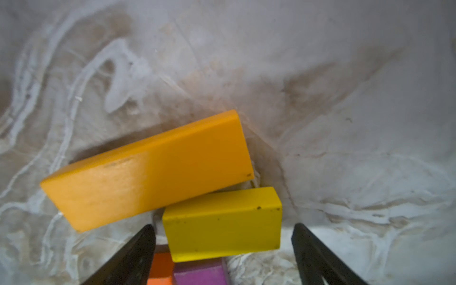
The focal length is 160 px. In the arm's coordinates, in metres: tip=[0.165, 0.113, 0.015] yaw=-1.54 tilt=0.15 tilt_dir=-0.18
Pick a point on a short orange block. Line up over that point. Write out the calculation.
Short orange block: pixel (160, 268)
Where the gripper would land: (225, 232)
Error right in the image ≈ -0.040 m
Error up in the image ≈ -0.021 m
Image right, in the arm's axes = (cos(yaw), sin(yaw)) = (cos(-1.54), sin(-1.54)) = (0.031, -1.000)
Image up, in the arm's axes = (-sin(yaw), cos(yaw)) = (1.000, 0.031)
Move = error right × image right + error up × image up = -0.040 × (0.031, -1.000) + (-0.021) × (1.000, 0.031) = (-0.022, 0.039) m
Target = tip + move = (0.165, 0.113) + (-0.022, 0.039) = (0.143, 0.152) m
Length of the move = √((-0.022)² + 0.039²) = 0.045 m
Lined up already (within 0.02 m)? 0.045 ≥ 0.02, so no
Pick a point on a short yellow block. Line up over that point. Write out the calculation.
Short yellow block: pixel (221, 224)
Where the gripper would land: (225, 232)
Error right in the image ≈ -0.002 m
Error up in the image ≈ 0.013 m
Image right, in the arm's axes = (cos(yaw), sin(yaw)) = (cos(-1.54), sin(-1.54)) = (0.031, -1.000)
Image up, in the arm's axes = (-sin(yaw), cos(yaw)) = (1.000, 0.031)
Move = error right × image right + error up × image up = -0.002 × (0.031, -1.000) + 0.013 × (1.000, 0.031) = (0.013, 0.002) m
Target = tip + move = (0.165, 0.113) + (0.013, 0.002) = (0.178, 0.115) m
Length of the move = √(0.013² + 0.002²) = 0.013 m
Lined up already (within 0.02 m)? 0.013 < 0.02, so yes
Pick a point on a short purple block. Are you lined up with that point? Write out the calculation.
Short purple block: pixel (199, 273)
Where the gripper would land: (225, 232)
Error right in the image ≈ -0.016 m
Error up in the image ≈ -0.022 m
Image right, in the arm's axes = (cos(yaw), sin(yaw)) = (cos(-1.54), sin(-1.54)) = (0.031, -1.000)
Image up, in the arm's axes = (-sin(yaw), cos(yaw)) = (1.000, 0.031)
Move = error right × image right + error up × image up = -0.016 × (0.031, -1.000) + (-0.022) × (1.000, 0.031) = (-0.022, 0.015) m
Target = tip + move = (0.165, 0.113) + (-0.022, 0.015) = (0.143, 0.128) m
Length of the move = √((-0.022)² + 0.015²) = 0.027 m
Lined up (within 0.02 m)? 0.027 ≥ 0.02, so no
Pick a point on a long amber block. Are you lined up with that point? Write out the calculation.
Long amber block: pixel (147, 170)
Where the gripper would land: (225, 232)
Error right in the image ≈ -0.034 m
Error up in the image ≈ 0.045 m
Image right, in the arm's axes = (cos(yaw), sin(yaw)) = (cos(-1.54), sin(-1.54)) = (0.031, -1.000)
Image up, in the arm's axes = (-sin(yaw), cos(yaw)) = (1.000, 0.031)
Move = error right × image right + error up × image up = -0.034 × (0.031, -1.000) + 0.045 × (1.000, 0.031) = (0.044, 0.035) m
Target = tip + move = (0.165, 0.113) + (0.044, 0.035) = (0.209, 0.148) m
Length of the move = √(0.044² + 0.035²) = 0.056 m
Lined up (within 0.02 m)? 0.056 ≥ 0.02, so no
